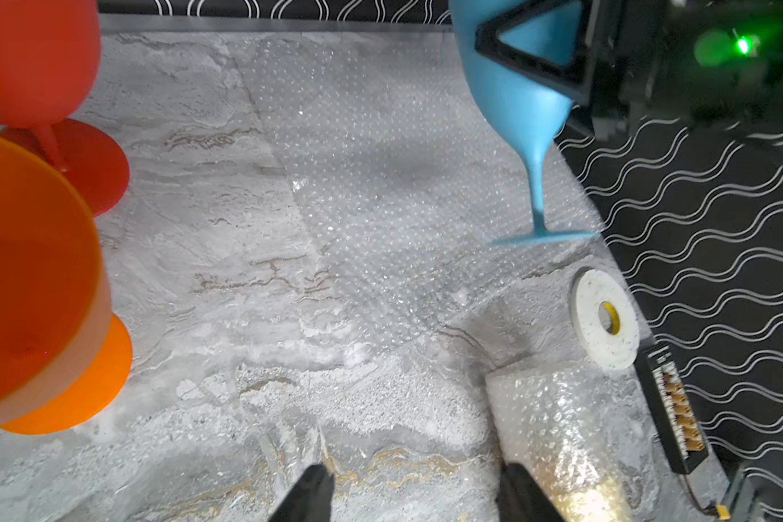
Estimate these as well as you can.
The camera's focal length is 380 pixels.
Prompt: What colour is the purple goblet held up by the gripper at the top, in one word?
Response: Blue

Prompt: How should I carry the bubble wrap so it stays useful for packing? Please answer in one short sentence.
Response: Lift it gently by the edges and avoid squeezing it, so the air bubbles don't pop.

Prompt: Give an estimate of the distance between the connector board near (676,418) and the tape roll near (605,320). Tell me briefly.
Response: Estimated: 15 centimeters.

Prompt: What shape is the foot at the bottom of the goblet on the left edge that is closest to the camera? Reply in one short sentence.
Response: Its foot is round and flat, like a disc.

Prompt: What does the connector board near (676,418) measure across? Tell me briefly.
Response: Approximately 5 centimeters.

